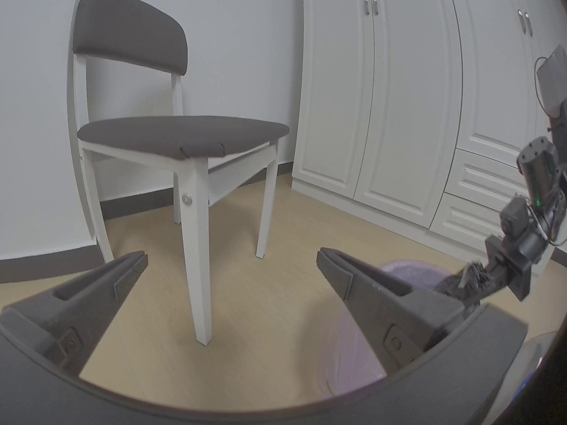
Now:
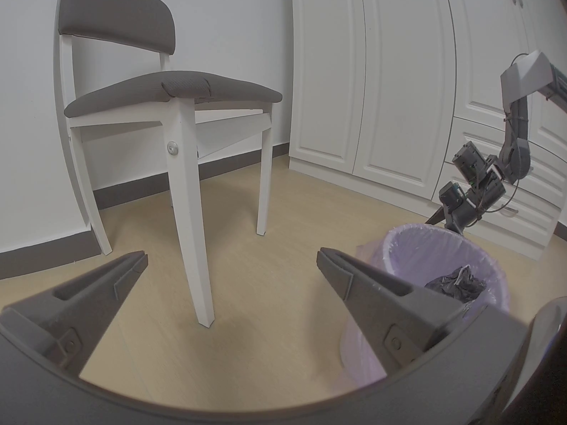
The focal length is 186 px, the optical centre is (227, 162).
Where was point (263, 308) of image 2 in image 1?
[258, 330]
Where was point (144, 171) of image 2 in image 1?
[150, 186]
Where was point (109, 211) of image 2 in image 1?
[114, 222]
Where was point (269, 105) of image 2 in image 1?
[276, 139]
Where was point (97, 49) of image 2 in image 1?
[111, 65]
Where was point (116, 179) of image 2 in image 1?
[122, 192]
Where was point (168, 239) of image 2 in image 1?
[170, 256]
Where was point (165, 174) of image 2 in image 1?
[170, 191]
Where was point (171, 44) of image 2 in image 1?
[183, 65]
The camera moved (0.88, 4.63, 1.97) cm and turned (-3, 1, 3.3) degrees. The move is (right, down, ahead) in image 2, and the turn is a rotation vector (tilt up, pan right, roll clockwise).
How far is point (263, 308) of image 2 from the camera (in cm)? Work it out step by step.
Same point in image 1: (258, 330)
Lens distortion: too large to triangulate
Depth by eye ≈ 33.7 cm
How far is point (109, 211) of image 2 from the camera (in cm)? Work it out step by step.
Same point in image 1: (114, 222)
Lens distortion: too large to triangulate
Depth by eye ≈ 67.7 cm
